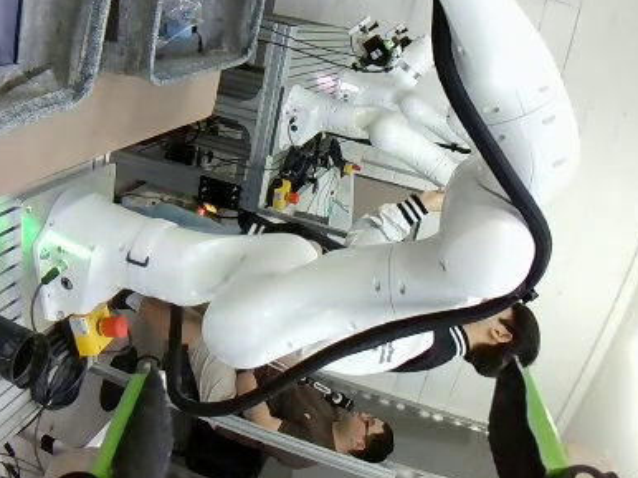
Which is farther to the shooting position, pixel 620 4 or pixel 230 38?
pixel 620 4

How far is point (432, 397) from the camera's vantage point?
389.8 cm

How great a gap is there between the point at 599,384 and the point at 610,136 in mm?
1489

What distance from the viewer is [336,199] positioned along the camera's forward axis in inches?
107.39

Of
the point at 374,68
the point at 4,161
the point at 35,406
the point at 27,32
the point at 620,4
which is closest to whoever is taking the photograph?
the point at 27,32

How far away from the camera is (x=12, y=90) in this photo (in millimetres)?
457

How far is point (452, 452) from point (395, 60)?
2.779 m

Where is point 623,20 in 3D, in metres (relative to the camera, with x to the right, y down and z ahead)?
(1.793, -1.257, 3.035)

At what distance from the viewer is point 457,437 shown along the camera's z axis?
3.778 m

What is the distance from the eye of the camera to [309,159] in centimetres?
219.5

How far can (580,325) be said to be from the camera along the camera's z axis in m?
3.508

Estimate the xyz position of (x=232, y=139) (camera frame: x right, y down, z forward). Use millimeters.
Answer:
(-310, -355, 2118)

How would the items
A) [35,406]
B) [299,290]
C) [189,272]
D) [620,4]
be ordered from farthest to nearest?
1. [620,4]
2. [35,406]
3. [189,272]
4. [299,290]

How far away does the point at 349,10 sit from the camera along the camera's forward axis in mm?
3295

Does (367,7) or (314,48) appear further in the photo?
(367,7)

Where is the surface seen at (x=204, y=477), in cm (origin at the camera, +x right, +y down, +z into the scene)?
(-65.2, 137.7, 323.7)

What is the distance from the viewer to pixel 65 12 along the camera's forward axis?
482 mm

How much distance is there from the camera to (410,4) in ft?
10.621

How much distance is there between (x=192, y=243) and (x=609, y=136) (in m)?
3.081

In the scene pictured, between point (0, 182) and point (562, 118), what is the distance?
526 mm

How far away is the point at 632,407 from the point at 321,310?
2.803 m

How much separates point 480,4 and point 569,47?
3122 mm

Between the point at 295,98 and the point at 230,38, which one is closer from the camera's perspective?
the point at 230,38
